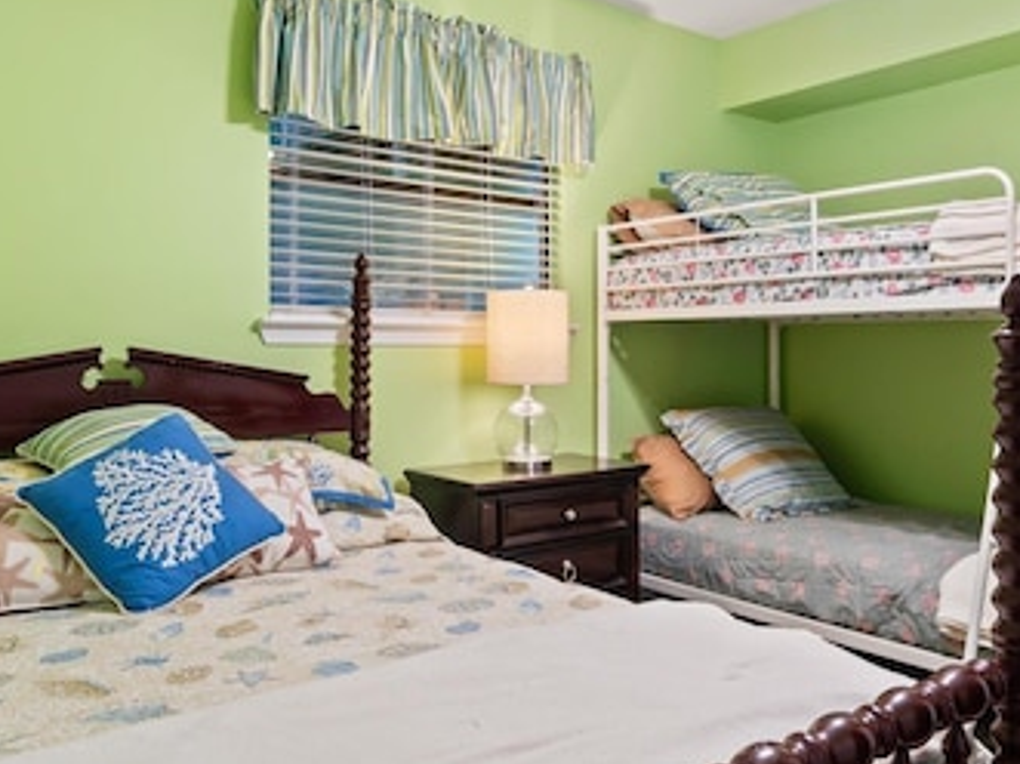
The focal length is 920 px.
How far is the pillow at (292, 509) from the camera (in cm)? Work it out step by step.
Opposite edges: (283, 456), (282, 571)
Physical span ≈ 25.6 cm
Span in pixels = √((283 − 282)² + (571 − 456)²) = 115 px
Distance from the camera = focal length × physical span ÷ span in pixels = 920 × 25.6 ÷ 115 = 204.8 cm
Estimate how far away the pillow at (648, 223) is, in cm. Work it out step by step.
Opposite edges: (611, 231), (697, 224)
Physical span ≈ 32.7 cm
Span in pixels = √((697 − 611)² + (231 − 224)²) = 86 px
Distance from the camera = focal length × physical span ÷ span in pixels = 920 × 32.7 ÷ 86 = 349.8 cm
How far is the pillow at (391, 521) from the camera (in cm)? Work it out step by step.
Opposite edges: (325, 527), (428, 516)
Physical span ≈ 25.3 cm
Span in pixels = √((428 − 325)² + (527 − 516)²) = 104 px
Distance from the camera = focal length × physical span ÷ span in pixels = 920 × 25.3 ÷ 104 = 223.8 cm
